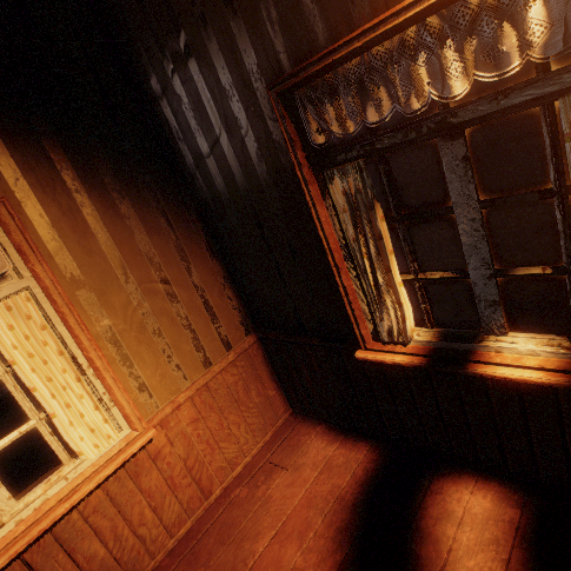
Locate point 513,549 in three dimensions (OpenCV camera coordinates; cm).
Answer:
(113, 130, 187)

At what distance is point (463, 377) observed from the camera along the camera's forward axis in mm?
2044

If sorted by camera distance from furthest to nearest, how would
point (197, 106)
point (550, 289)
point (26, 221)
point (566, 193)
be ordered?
point (550, 289), point (197, 106), point (26, 221), point (566, 193)

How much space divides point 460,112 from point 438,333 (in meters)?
1.13

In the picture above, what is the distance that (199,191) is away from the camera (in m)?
2.81

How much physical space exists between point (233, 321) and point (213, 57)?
73.7 inches

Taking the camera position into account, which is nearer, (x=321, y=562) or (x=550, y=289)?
(x=321, y=562)

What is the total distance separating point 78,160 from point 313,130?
4.91 ft

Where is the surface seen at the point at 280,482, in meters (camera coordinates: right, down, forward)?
(-0.03, 1.45, 2.80)

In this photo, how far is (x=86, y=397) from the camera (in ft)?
7.51

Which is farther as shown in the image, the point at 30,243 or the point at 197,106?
the point at 197,106

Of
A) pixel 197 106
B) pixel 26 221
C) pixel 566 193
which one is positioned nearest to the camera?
pixel 566 193

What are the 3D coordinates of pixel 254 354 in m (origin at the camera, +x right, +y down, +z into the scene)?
(-0.26, 0.58, 3.19)

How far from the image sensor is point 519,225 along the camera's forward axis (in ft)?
25.5

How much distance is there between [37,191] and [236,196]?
45.7 inches

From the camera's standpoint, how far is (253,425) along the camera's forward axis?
317 cm

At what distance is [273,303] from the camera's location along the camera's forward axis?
2.91 meters

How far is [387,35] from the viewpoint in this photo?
1.43 metres

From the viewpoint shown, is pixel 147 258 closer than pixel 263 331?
Yes

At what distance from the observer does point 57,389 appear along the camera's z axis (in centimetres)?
218

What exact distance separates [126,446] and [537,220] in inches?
332

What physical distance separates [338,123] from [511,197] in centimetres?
82

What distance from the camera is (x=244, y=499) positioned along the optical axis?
2787 millimetres
